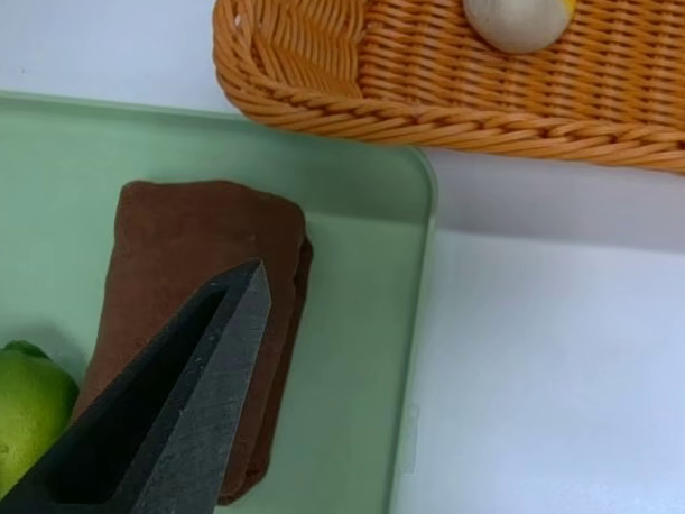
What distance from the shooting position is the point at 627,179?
0.341 metres

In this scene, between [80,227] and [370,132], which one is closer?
[370,132]

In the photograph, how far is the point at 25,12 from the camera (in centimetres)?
43.6

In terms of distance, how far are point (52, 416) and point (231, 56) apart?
161 millimetres

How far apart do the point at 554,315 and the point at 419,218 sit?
0.080m

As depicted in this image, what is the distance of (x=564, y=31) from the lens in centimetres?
35.2

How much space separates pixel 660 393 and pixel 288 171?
0.209 meters

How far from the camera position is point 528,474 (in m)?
0.313

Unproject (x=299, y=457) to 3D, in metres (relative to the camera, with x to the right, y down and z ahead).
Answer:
(-0.018, 0.091, 0.335)

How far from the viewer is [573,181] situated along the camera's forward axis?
34.7 centimetres

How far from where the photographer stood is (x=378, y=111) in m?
0.278

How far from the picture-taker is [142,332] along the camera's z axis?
30.8 centimetres

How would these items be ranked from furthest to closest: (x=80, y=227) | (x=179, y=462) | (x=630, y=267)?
(x=80, y=227)
(x=630, y=267)
(x=179, y=462)

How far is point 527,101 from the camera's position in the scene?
0.348 metres

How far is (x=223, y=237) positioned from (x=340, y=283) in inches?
2.51

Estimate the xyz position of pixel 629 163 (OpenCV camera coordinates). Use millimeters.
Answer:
(106, -35, 258)

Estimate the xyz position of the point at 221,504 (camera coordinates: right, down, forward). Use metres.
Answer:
(-0.051, 0.108, 0.323)

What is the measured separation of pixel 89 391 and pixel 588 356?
0.701 feet

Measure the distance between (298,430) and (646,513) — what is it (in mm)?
162

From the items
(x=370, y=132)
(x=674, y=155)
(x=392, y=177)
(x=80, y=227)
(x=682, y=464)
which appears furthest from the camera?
(x=80, y=227)

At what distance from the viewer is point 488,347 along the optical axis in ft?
1.092

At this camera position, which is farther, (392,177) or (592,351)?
(392,177)

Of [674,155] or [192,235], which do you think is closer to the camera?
[674,155]
